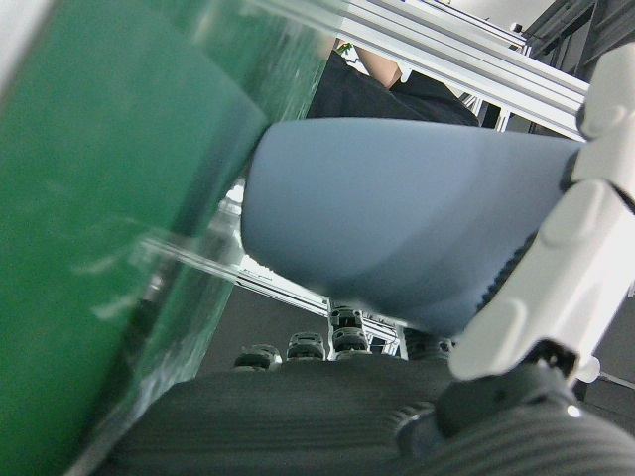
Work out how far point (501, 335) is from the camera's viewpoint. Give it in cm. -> I'd say 7.2cm.
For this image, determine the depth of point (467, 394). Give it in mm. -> 74mm.
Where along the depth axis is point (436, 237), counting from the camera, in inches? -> Depth: 4.3in.
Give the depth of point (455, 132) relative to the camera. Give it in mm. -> Looks like 114mm.
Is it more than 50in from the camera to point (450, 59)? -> no
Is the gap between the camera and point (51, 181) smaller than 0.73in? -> no
